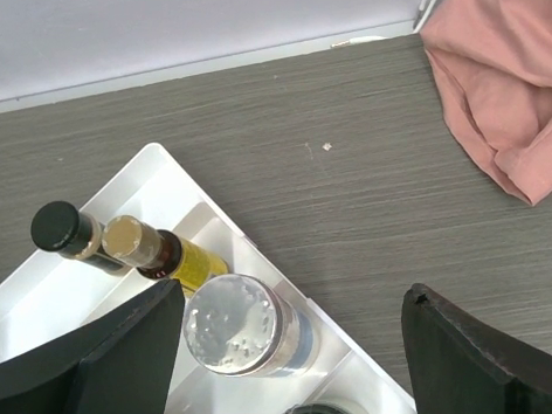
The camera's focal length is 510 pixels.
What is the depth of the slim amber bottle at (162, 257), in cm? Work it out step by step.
Real span ≈ 3.4 cm
Endpoints: (152, 278), (174, 234)
Span in pixels = √((174 − 152)² + (278 − 234)²) = 49 px
Distance = focal length × real span ÷ span in pixels = 510 × 3.4 ÷ 49 = 35.4 cm
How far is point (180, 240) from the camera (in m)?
0.365
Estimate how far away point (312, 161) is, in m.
0.473
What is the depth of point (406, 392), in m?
0.402
